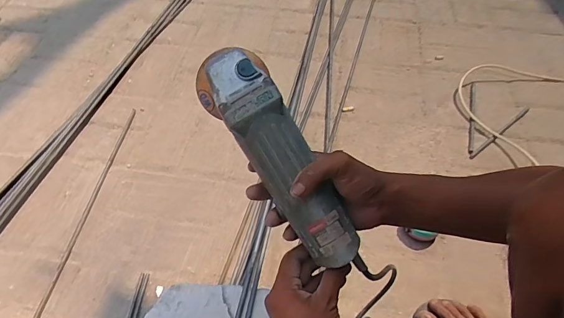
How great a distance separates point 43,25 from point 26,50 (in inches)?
5.24

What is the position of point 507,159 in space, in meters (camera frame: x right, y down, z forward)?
(0.512, 0.002, 0.876)

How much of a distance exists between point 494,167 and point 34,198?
989 millimetres

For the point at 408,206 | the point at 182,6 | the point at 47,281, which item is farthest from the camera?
the point at 182,6

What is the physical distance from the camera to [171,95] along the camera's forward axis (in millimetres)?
976

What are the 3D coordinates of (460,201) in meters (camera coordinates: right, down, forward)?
(0.191, 0.045, 0.414)

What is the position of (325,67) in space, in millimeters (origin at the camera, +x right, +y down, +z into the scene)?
(114, -241, 1020)

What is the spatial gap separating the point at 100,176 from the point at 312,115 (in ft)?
1.625

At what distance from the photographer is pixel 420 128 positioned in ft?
3.018

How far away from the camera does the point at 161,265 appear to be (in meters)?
0.693

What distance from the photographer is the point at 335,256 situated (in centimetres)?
39.2

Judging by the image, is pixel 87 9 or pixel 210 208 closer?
pixel 210 208

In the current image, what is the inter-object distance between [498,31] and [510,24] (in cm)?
7.3

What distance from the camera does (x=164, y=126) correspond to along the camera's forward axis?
2.998 ft

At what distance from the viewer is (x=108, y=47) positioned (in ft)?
3.655

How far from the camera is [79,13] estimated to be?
1235mm

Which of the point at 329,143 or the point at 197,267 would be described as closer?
the point at 197,267

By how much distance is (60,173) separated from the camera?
0.830 metres

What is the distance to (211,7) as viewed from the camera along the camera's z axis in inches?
48.55

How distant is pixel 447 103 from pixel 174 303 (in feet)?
2.550

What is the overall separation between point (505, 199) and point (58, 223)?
75.9 cm

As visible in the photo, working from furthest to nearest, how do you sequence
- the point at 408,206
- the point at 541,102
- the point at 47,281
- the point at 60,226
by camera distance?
the point at 541,102 > the point at 60,226 > the point at 47,281 > the point at 408,206

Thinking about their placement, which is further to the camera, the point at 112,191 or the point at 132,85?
the point at 132,85
